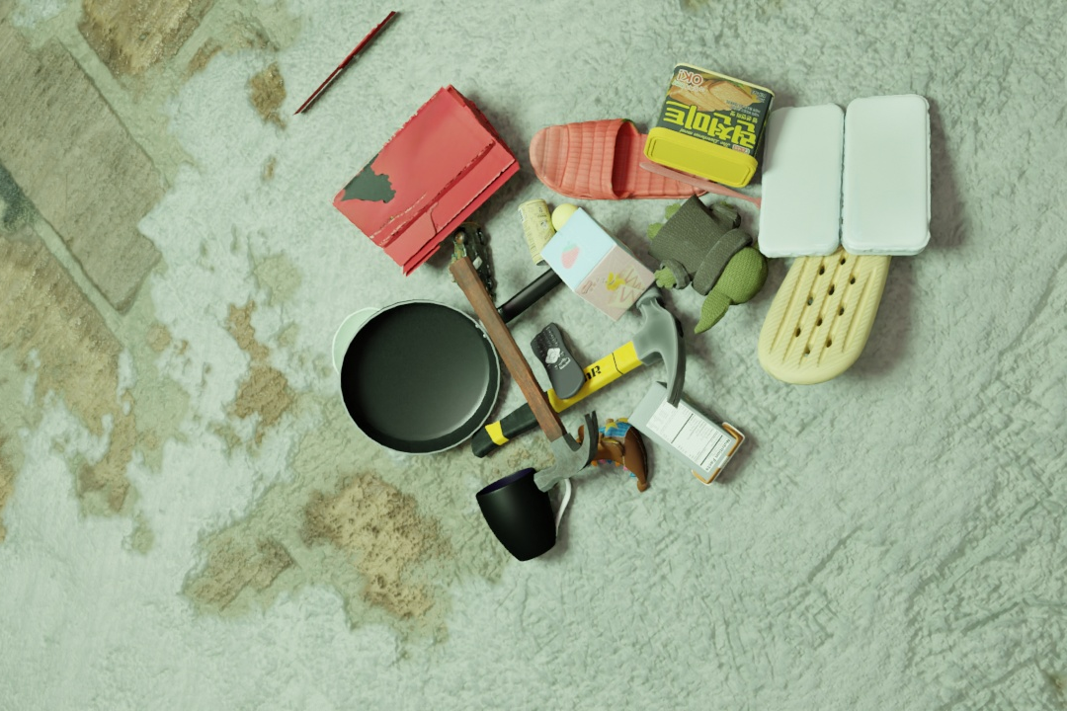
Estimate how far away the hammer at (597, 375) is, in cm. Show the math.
Edges: (473, 454), (661, 296)
Real span across the view ≈ 30.8 cm
Span in pixels = sqrt((661 - 473)^2 + (454 - 296)^2) = 246 px
Focal length ≈ 910 px
Distance = focal length * real span / span in pixels = 910 * 30.8 / 246 = 113.9 cm
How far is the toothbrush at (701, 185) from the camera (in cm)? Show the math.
Edges: (639, 163), (760, 203)
Real span across the view ≈ 15.5 cm
Span in pixels = sqrt((760 - 639)^2 + (203 - 163)^2) = 127 px
Distance = focal length * real span / span in pixels = 910 * 15.5 / 127 = 111.1 cm
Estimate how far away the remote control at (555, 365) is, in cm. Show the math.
Edges: (542, 329), (575, 394)
Real span across the view ≈ 9.2 cm
Span in pixels = sqrt((575 - 542)^2 + (394 - 329)^2) = 73 px
Distance = focal length * real span / span in pixels = 910 * 9.2 / 73 = 114.7 cm
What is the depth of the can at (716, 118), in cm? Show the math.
Edges: (650, 130), (758, 165)
Real span across the view ≈ 13.6 cm
Span in pixels = sqrt((758 - 650)^2 + (165 - 130)^2) = 114 px
Distance = focal length * real span / span in pixels = 910 * 13.6 / 114 = 108.6 cm
